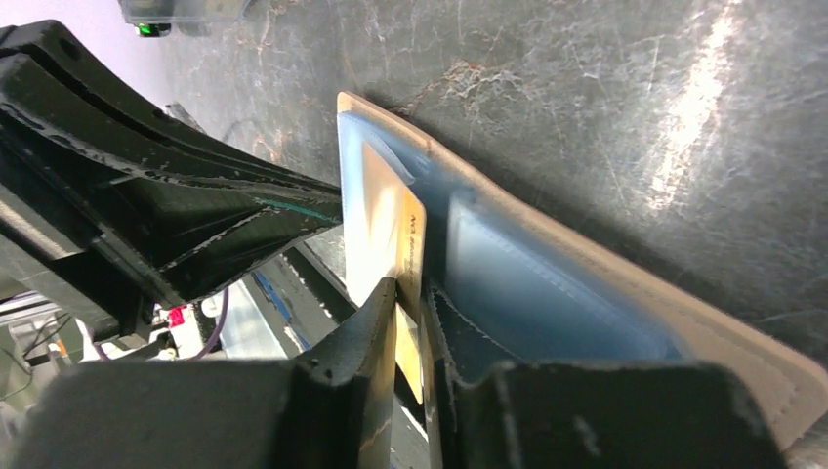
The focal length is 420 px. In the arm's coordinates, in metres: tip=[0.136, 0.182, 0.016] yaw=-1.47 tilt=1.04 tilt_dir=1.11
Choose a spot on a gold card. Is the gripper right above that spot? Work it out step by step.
Gold card: at (386, 224)
Where the gripper would land: (431, 276)
Offset right in the image ≈ -0.010 m
Offset up in the image ≈ 0.020 m
Image right, in the arm's axes = (cos(yaw), sin(yaw)) = (cos(-1.47), sin(-1.47)) = (0.101, -0.995)
Image up, in the arm's axes = (-sin(yaw), cos(yaw)) = (0.995, 0.101)
Move = offset right × image right + offset up × image up = -0.010 × (0.101, -0.995) + 0.020 × (0.995, 0.101) = (0.019, 0.012) m
New position = tip + move = (0.136, 0.182) + (0.019, 0.012) = (0.155, 0.194) m
Length of the move = √(0.019² + 0.012²) = 0.022 m
Lined up (within 0.02 m)? 0.022 ≥ 0.02, so no
